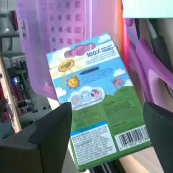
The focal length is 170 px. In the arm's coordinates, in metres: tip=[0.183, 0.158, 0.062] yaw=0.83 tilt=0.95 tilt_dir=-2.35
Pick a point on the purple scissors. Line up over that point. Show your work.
Purple scissors: pixel (157, 78)
Going straight down, the gripper lands at: (171, 87)
Gap right in the picture ≈ -0.005 m
Gap up in the picture ≈ 0.010 m
Picture right, in the arm's axes = (cos(yaw), sin(yaw)) = (cos(0.83), sin(0.83)) = (0.675, 0.738)
Picture up, in the arm's axes = (-sin(yaw), cos(yaw)) = (-0.738, 0.675)
Move = gap right × picture right + gap up × picture up = -0.005 × (0.675, 0.738) + 0.010 × (-0.738, 0.675) = (-0.011, 0.003) m
Goal = tip + move = (0.183, 0.158) + (-0.011, 0.003) = (0.172, 0.161) m
Length of the move = √((-0.011)² + 0.003²) = 0.011 m
Lined up before moving (within 0.02 m)? 0.011 < 0.02, so yes
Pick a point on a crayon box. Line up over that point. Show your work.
Crayon box: pixel (97, 98)
Going straight down, the gripper lands at: (171, 87)
Gap right in the picture ≈ -0.034 m
Gap up in the picture ≈ -0.008 m
Picture right, in the arm's axes = (cos(yaw), sin(yaw)) = (cos(0.83), sin(0.83)) = (0.675, 0.738)
Picture up, in the arm's axes = (-sin(yaw), cos(yaw)) = (-0.738, 0.675)
Move = gap right × picture right + gap up × picture up = -0.034 × (0.675, 0.738) + (-0.008) × (-0.738, 0.675) = (-0.017, -0.030) m
Goal = tip + move = (0.183, 0.158) + (-0.017, -0.030) = (0.166, 0.128) m
Length of the move = √((-0.017)² + (-0.030)²) = 0.034 m
Lined up before moving (within 0.02 m)? 0.034 ≥ 0.02, so no
